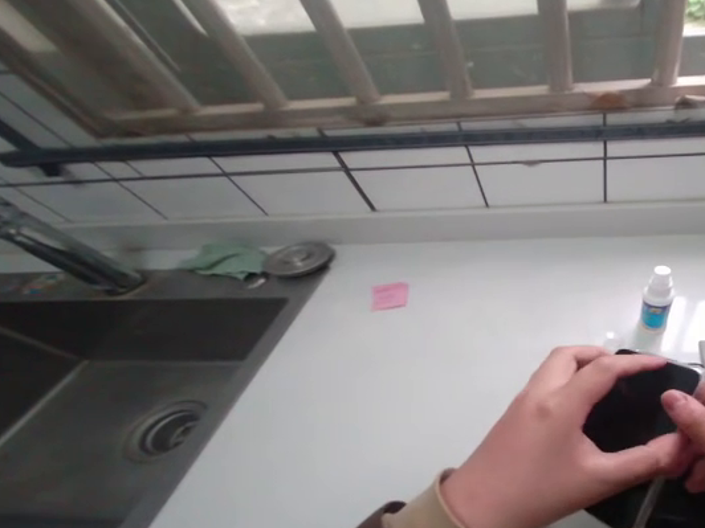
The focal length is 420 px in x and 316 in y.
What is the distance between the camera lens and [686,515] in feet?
0.678

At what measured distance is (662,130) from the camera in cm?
35.7

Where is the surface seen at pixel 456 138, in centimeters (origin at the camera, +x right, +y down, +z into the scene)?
(10.4, -18.1, 47.1)

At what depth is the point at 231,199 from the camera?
2.243 ft

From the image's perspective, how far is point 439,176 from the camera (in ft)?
1.735

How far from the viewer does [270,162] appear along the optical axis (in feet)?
1.991

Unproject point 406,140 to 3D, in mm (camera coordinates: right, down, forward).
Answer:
(57, -179, 500)

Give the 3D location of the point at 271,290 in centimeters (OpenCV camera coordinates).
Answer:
(-9.0, 4.6, 64.4)

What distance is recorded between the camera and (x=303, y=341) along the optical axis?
2.388ft

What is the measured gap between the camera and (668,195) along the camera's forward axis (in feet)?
1.351

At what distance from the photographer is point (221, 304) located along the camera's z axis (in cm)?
71.0

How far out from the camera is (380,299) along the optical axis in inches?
21.48
